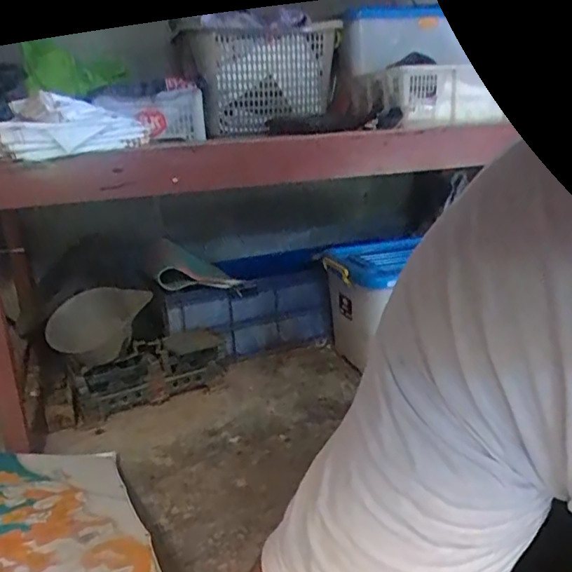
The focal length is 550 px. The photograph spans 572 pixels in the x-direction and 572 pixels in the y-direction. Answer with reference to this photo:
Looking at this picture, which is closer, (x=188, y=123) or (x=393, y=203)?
(x=188, y=123)

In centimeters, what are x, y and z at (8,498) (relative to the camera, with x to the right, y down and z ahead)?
(-51.2, 39.2, 102.4)

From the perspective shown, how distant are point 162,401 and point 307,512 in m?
1.335

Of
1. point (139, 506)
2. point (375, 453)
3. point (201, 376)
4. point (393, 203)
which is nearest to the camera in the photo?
point (375, 453)

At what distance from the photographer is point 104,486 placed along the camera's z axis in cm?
116.1

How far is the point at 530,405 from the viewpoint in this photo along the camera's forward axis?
22.3 centimetres

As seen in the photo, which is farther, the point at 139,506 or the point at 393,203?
the point at 393,203

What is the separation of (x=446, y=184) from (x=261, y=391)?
3.383 ft

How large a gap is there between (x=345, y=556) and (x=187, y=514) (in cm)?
96.8

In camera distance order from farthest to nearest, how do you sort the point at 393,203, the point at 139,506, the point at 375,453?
the point at 393,203 > the point at 139,506 > the point at 375,453

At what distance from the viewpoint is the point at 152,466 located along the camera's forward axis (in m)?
1.329

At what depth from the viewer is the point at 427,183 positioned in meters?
2.043

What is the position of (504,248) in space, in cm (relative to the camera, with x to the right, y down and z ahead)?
(8.7, -1.5, 22.2)

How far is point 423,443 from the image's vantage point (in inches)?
10.17

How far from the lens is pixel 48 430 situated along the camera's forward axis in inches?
60.98

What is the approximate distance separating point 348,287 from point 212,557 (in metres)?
0.822

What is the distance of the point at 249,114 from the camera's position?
1594mm

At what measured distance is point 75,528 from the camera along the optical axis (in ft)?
3.125

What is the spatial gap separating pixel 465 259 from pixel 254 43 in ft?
4.743

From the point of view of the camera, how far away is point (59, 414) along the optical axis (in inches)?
60.95

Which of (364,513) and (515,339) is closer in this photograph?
(515,339)

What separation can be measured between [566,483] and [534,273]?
95 mm

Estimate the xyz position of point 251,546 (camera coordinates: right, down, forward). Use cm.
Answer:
(-6.8, 50.9, 108.4)
